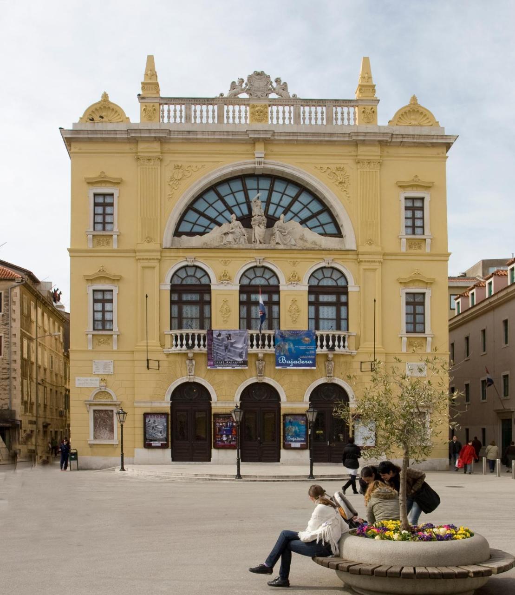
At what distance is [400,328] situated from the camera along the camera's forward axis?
1548 inches

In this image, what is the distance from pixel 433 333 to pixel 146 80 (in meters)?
17.9

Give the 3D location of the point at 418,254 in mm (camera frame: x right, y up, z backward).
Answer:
(7546, 1990, -39625)

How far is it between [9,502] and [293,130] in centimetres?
2321

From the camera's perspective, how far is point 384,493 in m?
12.1

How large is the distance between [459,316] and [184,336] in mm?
22197

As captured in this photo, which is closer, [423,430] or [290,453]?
[423,430]

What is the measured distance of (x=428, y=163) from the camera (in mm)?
40281

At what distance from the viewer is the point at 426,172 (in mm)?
40250

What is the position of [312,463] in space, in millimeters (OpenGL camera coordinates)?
(2100, -6291, -32156)

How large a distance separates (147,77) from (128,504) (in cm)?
2385

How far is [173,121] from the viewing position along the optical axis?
39906 mm

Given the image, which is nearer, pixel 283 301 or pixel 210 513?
pixel 210 513

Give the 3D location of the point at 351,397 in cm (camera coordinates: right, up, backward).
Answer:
(426, -452, -3844)

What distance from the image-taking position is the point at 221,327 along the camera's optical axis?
127 feet

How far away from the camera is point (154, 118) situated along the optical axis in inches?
1560

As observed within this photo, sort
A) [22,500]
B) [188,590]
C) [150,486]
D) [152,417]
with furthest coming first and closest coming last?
[152,417] → [150,486] → [22,500] → [188,590]

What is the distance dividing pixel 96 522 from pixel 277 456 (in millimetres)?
20752

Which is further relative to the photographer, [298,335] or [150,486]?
[298,335]

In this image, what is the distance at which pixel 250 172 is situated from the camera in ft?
132

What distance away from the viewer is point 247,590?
441 inches

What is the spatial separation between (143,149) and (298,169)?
7311 millimetres

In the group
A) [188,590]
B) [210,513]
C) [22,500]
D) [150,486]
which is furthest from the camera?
[150,486]
